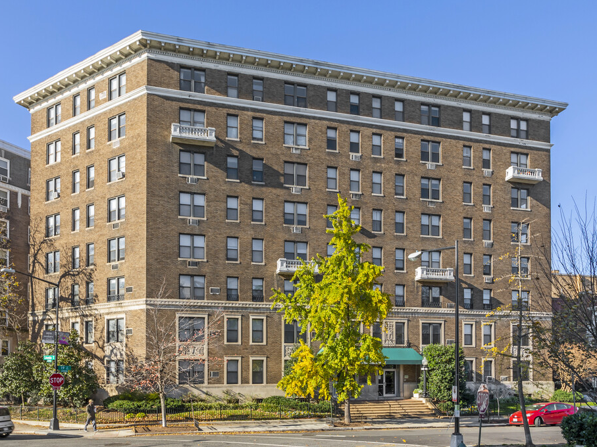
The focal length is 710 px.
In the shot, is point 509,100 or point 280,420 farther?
point 509,100

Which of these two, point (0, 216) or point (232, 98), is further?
point (0, 216)

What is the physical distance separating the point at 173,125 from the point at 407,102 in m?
20.3

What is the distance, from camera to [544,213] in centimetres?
6279

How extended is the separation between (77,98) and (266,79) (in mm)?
15402

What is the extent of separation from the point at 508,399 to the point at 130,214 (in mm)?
32750

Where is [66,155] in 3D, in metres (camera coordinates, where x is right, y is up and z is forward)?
(-18.42, 5.42, 56.45)

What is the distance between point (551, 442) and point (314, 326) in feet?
47.4

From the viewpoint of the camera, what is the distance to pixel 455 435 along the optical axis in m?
30.5

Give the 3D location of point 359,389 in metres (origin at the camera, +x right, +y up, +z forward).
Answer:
(3.62, -9.94, 42.84)

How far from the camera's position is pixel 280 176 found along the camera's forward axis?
53.9 metres

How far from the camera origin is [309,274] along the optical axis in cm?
4425

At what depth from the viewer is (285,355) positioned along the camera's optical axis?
52380mm

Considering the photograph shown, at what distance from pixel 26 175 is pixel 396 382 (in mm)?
39498

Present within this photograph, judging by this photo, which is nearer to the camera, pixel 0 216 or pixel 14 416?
pixel 14 416

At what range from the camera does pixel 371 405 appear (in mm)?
51701

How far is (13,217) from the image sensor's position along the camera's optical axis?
64.8 meters

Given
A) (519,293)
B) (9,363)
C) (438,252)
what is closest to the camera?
(519,293)

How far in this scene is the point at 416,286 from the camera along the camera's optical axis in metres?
57.7

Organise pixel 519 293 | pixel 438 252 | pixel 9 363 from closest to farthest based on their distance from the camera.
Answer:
pixel 519 293 → pixel 9 363 → pixel 438 252

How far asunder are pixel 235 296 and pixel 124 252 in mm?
8512

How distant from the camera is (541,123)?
2510 inches

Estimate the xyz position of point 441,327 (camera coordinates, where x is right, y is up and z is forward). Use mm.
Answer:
(11634, -8499, 58489)
